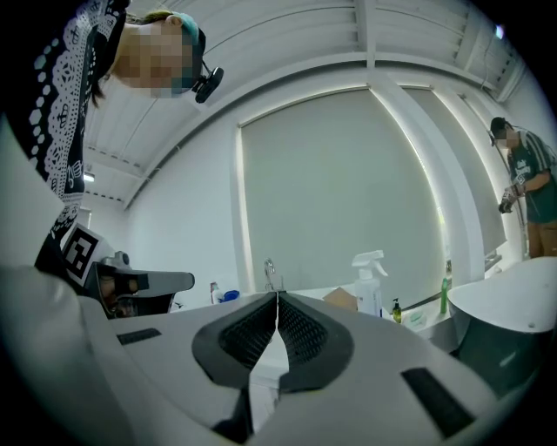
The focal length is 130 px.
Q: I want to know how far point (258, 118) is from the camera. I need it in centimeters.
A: 128.8 cm.
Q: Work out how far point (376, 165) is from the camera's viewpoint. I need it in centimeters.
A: 81.7 cm.
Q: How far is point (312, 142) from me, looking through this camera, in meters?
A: 1.013 m.
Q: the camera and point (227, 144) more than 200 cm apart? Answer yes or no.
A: No.
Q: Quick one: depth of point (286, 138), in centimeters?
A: 110.6 cm.
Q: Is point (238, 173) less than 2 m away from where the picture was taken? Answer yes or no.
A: Yes.
